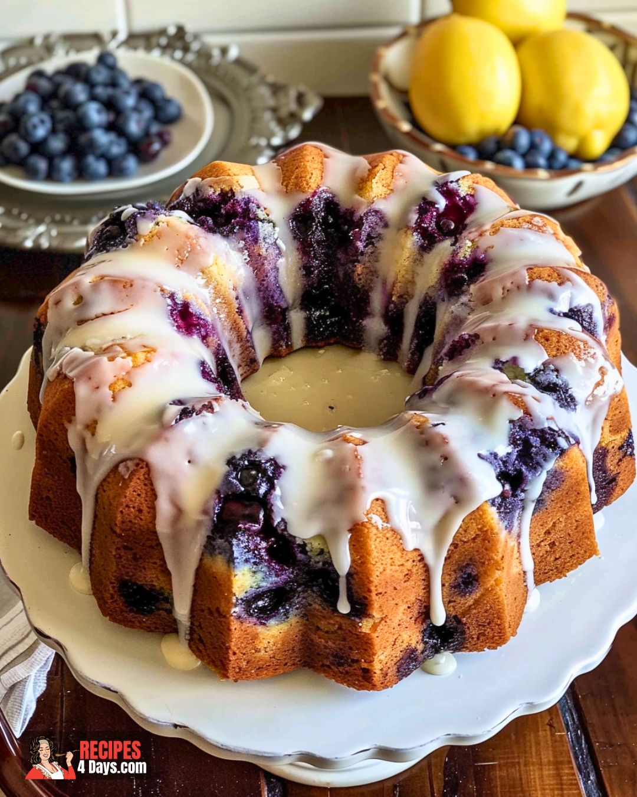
(1) For the log: distance between pixel x=48, y=574 and the yellow lemon at x=463, y=81?
A. 1.15 m
B. 0.22 m
C. 0.38 m
D. 0.66 m
Solution: C.
(2) How far does the camera sit from the yellow lemon at x=463, y=81?
A. 0.27 m
B. 0.77 m
C. 0.16 m
D. 0.46 m
Solution: B.
(3) Tell me how far it is between pixel x=0, y=27 and pixel x=107, y=361.
A. 0.43 m
B. 0.76 m
C. 0.25 m
Solution: A.
(4) Which is at a greater distance from the camera, pixel x=0, y=27 or pixel x=486, y=665?
A. pixel x=486, y=665
B. pixel x=0, y=27
Solution: B.
